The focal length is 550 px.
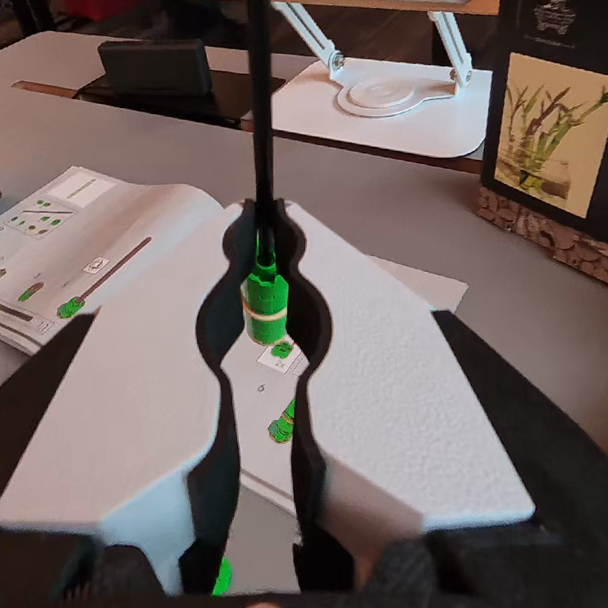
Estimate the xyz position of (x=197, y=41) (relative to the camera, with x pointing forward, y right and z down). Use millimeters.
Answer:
(558, -115, -281)

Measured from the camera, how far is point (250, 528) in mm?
263

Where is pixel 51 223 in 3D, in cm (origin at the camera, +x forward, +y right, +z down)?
(45.4, -21.5, -7.0)

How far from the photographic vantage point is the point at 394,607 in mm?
56

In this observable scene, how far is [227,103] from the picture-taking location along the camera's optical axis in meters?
0.577

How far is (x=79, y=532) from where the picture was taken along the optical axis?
0.211 feet

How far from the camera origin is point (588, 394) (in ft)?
0.961

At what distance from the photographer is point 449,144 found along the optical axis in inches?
18.27

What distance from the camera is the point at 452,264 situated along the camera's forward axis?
0.368m

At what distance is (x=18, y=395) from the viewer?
79mm

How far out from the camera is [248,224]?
0.124 meters

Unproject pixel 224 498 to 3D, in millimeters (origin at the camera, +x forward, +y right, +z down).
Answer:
(80, -12, 27)
